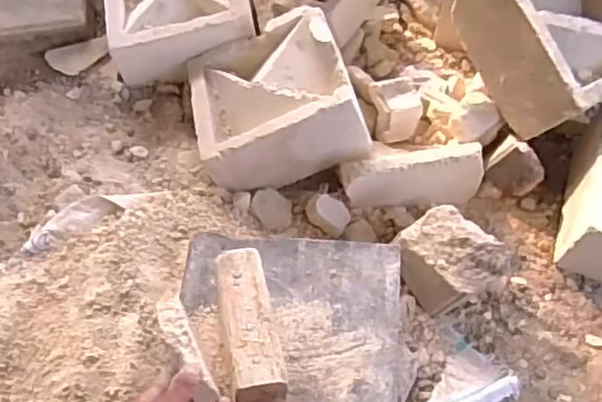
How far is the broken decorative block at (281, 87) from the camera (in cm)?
87.3
